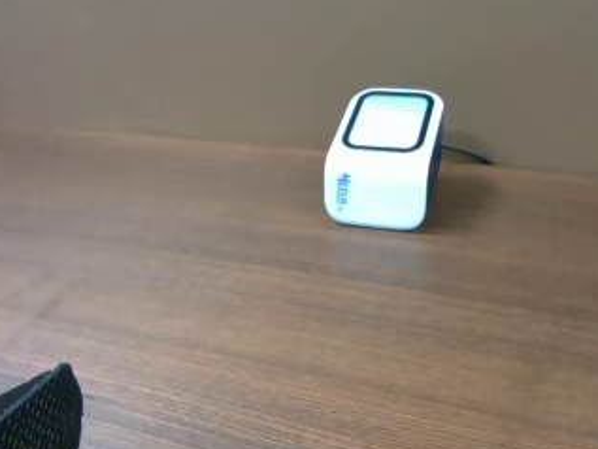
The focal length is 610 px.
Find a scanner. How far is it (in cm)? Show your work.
Pixel: (385, 163)
Endpoints: (328, 152), (439, 163)
Apparent span = √((439 − 328)² + (163 − 152)²) = 112 px
Real span ≈ 9.6 cm
Distance = focal length × real span / apparent span = 610 × 9.6 / 112 = 52.3 cm
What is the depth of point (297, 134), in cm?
70.6
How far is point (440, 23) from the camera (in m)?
0.604
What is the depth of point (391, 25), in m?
0.618
